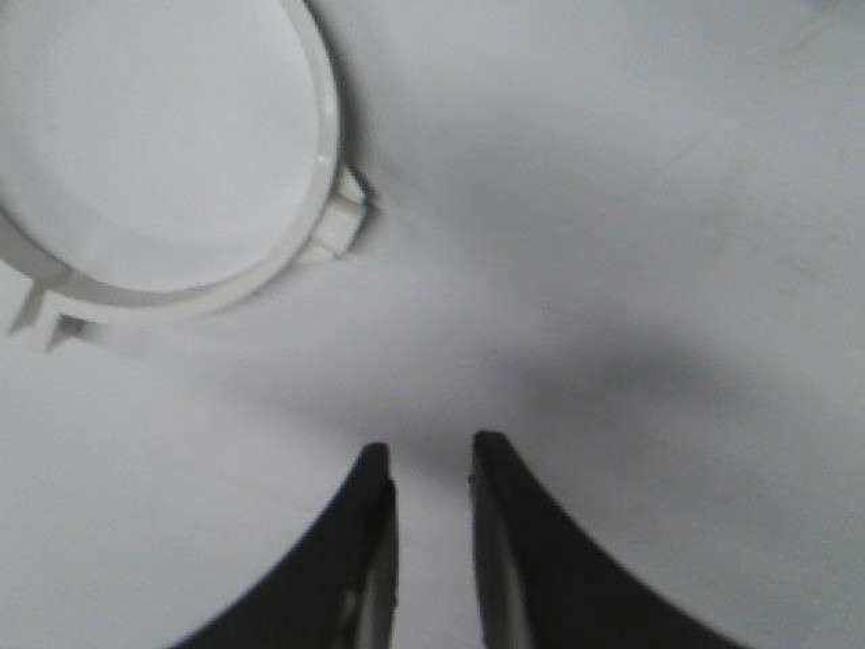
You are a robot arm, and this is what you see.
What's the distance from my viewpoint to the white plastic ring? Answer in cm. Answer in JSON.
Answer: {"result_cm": 20.3}
